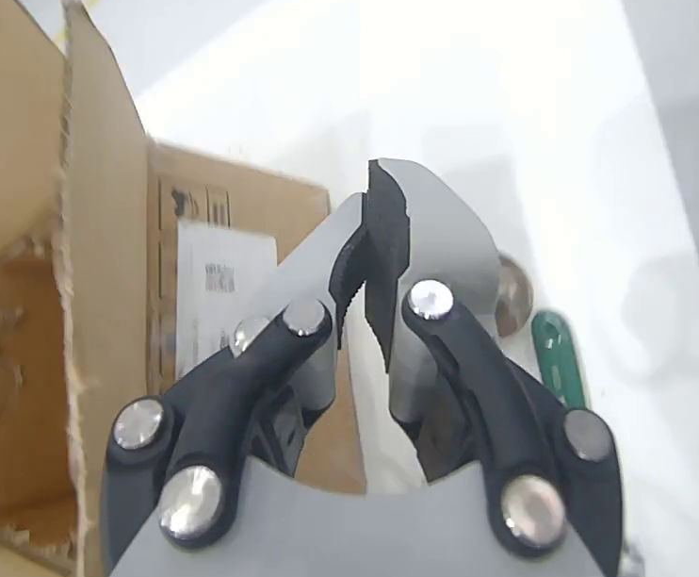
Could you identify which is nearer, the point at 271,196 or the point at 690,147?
the point at 271,196

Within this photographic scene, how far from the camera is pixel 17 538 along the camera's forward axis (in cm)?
35.7

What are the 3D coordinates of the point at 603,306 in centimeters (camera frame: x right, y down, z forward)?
(13.7, 1.2, 24.5)

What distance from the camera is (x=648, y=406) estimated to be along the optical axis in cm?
23.3

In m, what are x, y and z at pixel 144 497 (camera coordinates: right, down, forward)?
(-0.030, 0.029, 0.071)

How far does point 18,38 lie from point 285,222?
0.617ft

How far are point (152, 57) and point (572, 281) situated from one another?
85.57 inches

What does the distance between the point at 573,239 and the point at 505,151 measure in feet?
0.234

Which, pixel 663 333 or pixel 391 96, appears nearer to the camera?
pixel 663 333

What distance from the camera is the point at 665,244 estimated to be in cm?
22.3

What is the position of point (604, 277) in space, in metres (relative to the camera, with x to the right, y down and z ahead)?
(0.139, -0.004, 0.244)

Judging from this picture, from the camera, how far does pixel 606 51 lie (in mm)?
235

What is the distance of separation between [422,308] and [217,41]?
53.0 cm

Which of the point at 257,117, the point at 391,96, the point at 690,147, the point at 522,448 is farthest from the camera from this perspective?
the point at 690,147

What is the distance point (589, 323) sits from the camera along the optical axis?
9.86 inches

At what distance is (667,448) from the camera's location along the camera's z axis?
0.229 meters

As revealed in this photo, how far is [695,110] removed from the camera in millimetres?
675

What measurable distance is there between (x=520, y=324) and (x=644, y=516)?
111mm

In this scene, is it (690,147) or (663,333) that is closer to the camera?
(663,333)

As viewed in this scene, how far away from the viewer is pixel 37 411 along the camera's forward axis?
458 mm

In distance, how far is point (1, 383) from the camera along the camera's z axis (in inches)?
17.29

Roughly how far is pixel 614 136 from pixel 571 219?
0.053 meters

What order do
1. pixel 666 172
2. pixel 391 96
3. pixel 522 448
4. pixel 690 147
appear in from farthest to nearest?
1. pixel 690 147
2. pixel 391 96
3. pixel 666 172
4. pixel 522 448
